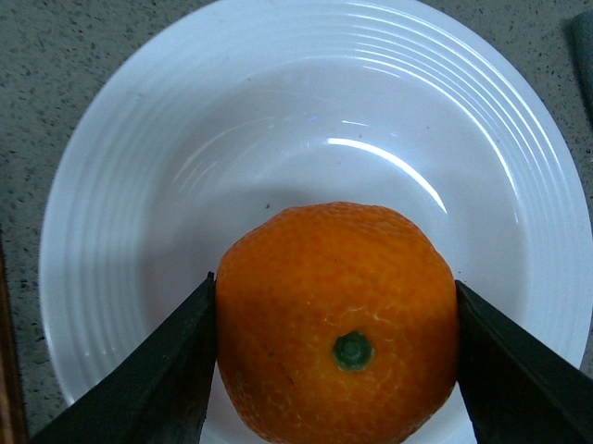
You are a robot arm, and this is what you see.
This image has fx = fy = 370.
* **camera range gap the plate at column 140, row 185 over the orange at column 338, row 324:** 0.051 m
* **shallower of the spot at pixel column 211, row 63 and the spot at pixel column 258, row 374:** the spot at pixel column 258, row 374
* **estimated depth of the spot at pixel column 536, row 182:** 0.162 m
* **greater camera distance (the spot at pixel column 176, row 160, the spot at pixel column 289, row 250):** the spot at pixel column 176, row 160
* **range to the spot at pixel column 381, row 395:** 0.077 m
* **the spot at pixel column 497, row 91 camera distance:** 0.161 m
